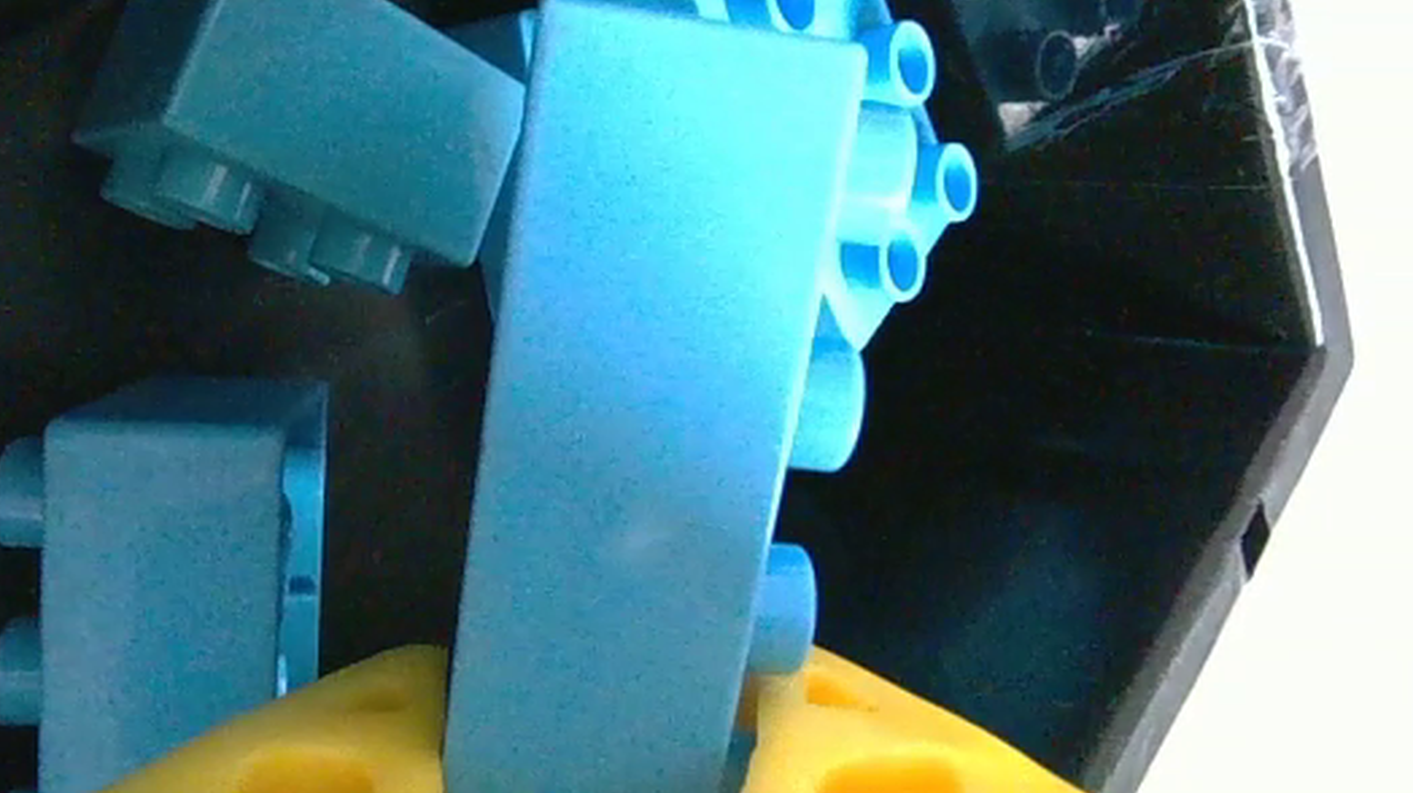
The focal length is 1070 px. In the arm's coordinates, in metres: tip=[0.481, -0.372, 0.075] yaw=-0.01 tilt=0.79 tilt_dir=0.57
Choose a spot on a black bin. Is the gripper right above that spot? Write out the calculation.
Black bin: at (1139, 559)
Going straight down, the gripper lands at: (332, 583)
Offset right in the picture ≈ 0.059 m
Offset up in the picture ≈ 0.008 m
Picture right, in the arm's axes = (cos(yaw), sin(yaw)) = (cos(-0.01), sin(-0.01)) = (1.000, -0.010)
Picture up, in the arm's axes = (-sin(yaw), cos(yaw)) = (0.010, 1.000)
Move = offset right × picture right + offset up × picture up = 0.059 × (1.000, -0.010) + 0.008 × (0.010, 1.000) = (0.059, 0.007) m
Goal = tip + move = (0.481, -0.372) + (0.059, 0.007) = (0.540, -0.365) m
Distance to move = √(0.059² + 0.007²) = 0.059 m
Lined up (within 0.02 m)? 0.059 ≥ 0.02, so no
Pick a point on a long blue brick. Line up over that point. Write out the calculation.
Long blue brick: at (640, 478)
Going straight down, the gripper lands at: (332, 583)
Offset right in the picture ≈ -0.015 m (as if seen from straight overhead; perspective puts the point's pixel right of the landing spot)
Offset up in the picture ≈ 0.026 m
Picture right, in the arm's axes = (cos(yaw), sin(yaw)) = (cos(-0.01), sin(-0.01)) = (1.000, -0.010)
Picture up, in the arm's axes = (-sin(yaw), cos(yaw)) = (0.010, 1.000)
Move = offset right × picture right + offset up × picture up = -0.015 × (1.000, -0.010) + 0.026 × (0.010, 1.000) = (-0.015, 0.026) m
Goal = tip + move = (0.481, -0.372) + (-0.015, 0.026) = (0.466, -0.346) m
Distance to move = √((-0.015)² + 0.026²) = 0.030 m
Lined up before moving (within 0.02 m)? 0.030 ≥ 0.02, so no
